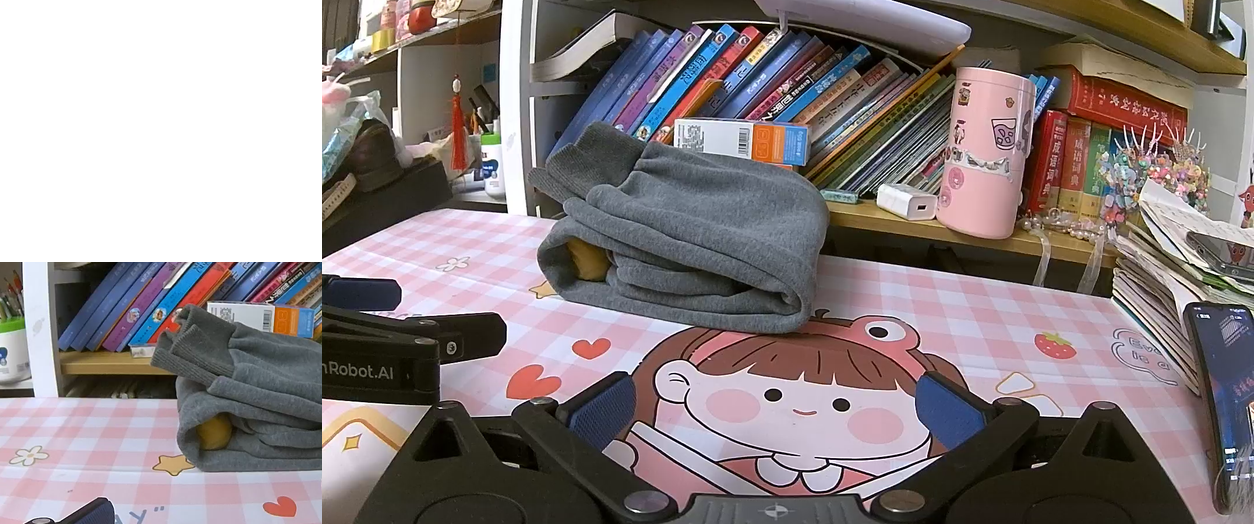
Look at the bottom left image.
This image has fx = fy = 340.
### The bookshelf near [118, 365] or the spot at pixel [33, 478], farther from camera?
bookshelf near [118, 365]

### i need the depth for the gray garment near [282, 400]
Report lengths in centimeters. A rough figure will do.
23

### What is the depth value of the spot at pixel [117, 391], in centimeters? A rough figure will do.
50

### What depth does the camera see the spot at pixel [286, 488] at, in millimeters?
235

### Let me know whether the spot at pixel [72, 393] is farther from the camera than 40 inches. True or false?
false

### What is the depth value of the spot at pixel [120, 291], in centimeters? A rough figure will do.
48

